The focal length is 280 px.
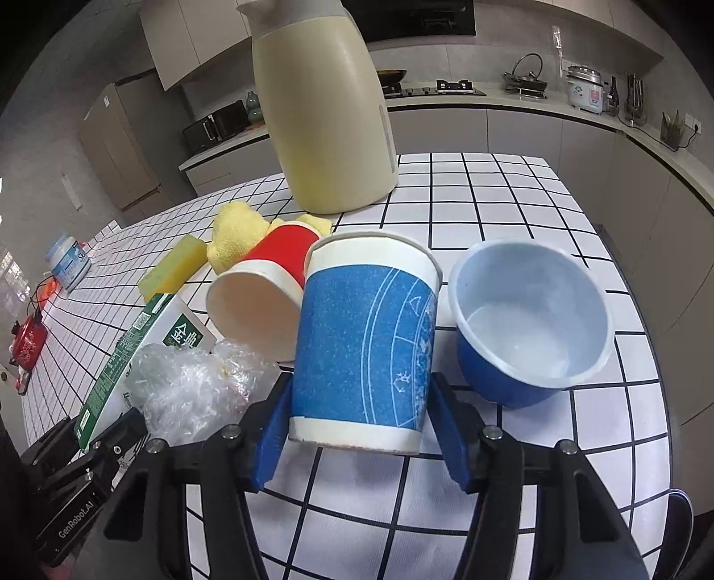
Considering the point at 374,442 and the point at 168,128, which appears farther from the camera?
the point at 168,128

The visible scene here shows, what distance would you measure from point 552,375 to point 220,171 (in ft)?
6.603

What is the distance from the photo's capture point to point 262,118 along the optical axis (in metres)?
1.510

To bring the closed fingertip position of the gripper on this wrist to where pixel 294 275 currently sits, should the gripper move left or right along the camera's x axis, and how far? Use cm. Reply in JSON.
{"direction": "left", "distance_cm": 3.4}

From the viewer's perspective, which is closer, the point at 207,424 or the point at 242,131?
the point at 207,424

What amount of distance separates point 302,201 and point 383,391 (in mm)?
243

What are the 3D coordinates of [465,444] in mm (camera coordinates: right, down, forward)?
(30, 39, 66)

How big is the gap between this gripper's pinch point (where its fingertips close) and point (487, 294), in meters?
0.086

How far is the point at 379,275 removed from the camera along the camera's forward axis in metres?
0.090

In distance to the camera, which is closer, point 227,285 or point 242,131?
point 227,285

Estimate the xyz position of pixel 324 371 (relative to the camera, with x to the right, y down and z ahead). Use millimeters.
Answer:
(-11, 20, 83)

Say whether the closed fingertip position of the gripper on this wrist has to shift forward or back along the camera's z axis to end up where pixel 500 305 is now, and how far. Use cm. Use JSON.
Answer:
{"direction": "forward", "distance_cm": 2.1}

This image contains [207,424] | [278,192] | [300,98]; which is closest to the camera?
[207,424]

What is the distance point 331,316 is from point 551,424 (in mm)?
121

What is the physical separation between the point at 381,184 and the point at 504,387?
222 millimetres

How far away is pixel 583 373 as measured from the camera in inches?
2.87

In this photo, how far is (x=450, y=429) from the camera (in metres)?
0.077

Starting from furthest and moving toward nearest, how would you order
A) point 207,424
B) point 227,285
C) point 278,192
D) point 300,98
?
point 278,192
point 300,98
point 227,285
point 207,424

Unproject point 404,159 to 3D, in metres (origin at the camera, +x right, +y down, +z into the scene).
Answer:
(0.062, -0.202, 0.332)

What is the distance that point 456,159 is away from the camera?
1.012 feet

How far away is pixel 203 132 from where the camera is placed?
1.405m

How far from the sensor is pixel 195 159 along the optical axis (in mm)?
1460

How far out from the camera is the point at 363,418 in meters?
0.076

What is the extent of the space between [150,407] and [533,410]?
0.186m

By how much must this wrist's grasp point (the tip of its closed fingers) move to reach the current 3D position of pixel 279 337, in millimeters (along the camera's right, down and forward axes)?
(-45, -20, 18)

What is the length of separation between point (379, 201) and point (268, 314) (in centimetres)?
18.5

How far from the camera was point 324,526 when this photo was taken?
3.88 inches
